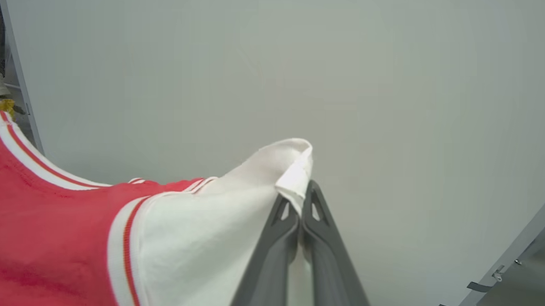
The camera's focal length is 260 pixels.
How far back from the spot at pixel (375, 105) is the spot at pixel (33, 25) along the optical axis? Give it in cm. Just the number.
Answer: 17.5
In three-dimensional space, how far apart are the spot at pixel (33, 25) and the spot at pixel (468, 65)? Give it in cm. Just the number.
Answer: 87.0
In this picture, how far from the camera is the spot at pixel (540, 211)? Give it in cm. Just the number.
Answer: 37.6
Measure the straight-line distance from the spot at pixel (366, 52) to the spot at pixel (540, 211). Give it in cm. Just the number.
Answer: 38.9
